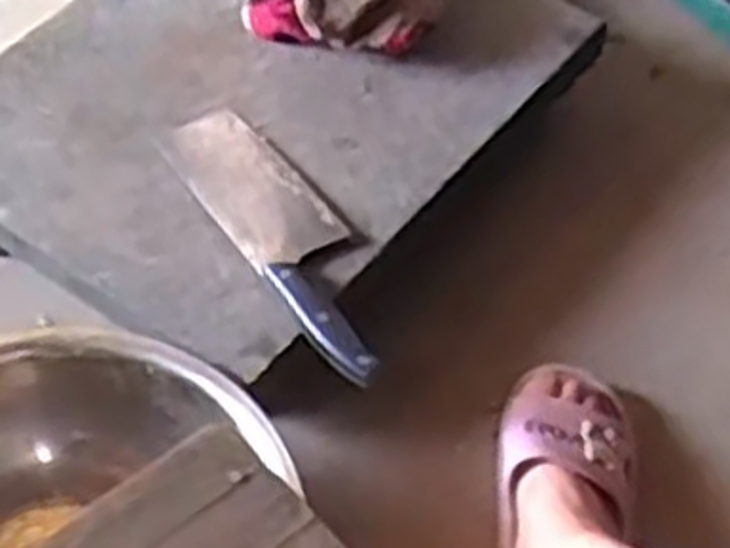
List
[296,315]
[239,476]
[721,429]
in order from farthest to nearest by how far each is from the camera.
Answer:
1. [721,429]
2. [296,315]
3. [239,476]

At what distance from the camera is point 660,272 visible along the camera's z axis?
3.845ft

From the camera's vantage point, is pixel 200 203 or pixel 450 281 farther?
pixel 450 281

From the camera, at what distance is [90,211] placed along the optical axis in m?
1.080

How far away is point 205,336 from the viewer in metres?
0.979

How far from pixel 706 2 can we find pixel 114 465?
0.796 metres

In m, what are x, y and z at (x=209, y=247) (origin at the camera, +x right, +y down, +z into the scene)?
(-0.124, -0.021, 1.050)

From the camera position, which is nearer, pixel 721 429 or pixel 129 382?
pixel 129 382

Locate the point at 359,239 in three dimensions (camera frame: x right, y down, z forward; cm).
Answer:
(-0.5, -2.7, 105.4)

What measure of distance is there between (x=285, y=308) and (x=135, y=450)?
158 mm

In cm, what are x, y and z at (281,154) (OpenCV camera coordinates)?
(-6.9, -9.8, 108.9)

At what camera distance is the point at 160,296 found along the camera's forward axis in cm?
100.8

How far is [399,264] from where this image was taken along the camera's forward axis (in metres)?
1.204

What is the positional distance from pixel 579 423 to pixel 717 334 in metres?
0.221

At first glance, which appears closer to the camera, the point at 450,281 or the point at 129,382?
the point at 129,382

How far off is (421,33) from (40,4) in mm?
463

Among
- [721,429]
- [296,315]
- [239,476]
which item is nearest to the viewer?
[239,476]

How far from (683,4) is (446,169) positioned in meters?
0.431

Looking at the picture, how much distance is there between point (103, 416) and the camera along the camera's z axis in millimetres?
995

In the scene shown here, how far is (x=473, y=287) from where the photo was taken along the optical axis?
1.198m

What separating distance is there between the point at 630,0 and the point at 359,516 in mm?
672

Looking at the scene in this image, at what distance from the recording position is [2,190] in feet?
3.603

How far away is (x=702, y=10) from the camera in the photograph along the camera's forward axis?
1383mm
